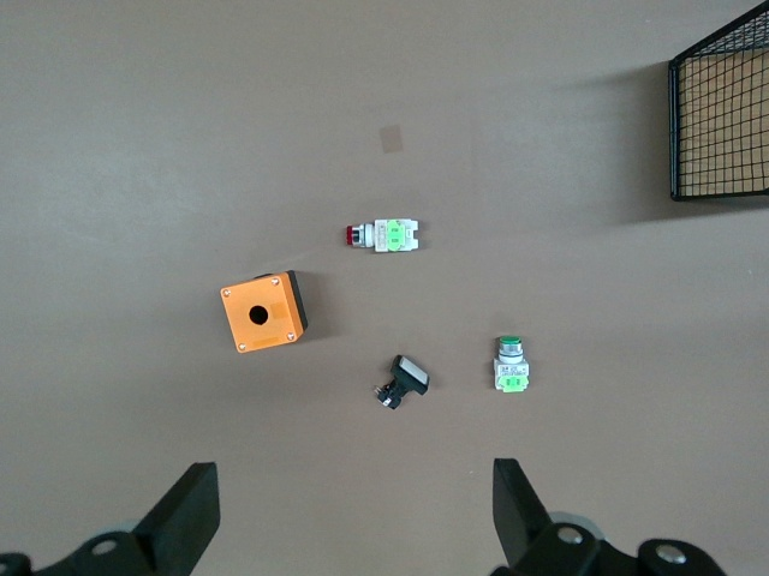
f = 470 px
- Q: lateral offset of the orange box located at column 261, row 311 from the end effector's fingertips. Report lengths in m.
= left: 0.133
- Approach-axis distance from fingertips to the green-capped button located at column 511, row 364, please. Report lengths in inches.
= 15.3
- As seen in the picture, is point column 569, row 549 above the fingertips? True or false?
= False.
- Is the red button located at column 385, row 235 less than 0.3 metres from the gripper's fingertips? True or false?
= False.
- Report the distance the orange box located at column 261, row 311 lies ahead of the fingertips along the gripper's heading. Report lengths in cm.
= 36.2
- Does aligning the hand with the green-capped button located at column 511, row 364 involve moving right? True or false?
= True.
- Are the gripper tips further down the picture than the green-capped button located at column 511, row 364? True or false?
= True.
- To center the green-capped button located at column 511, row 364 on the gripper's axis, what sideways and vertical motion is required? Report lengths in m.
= right: 0.156, down: 0.057
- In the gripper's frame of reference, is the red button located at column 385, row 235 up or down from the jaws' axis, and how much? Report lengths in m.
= up: 0.095
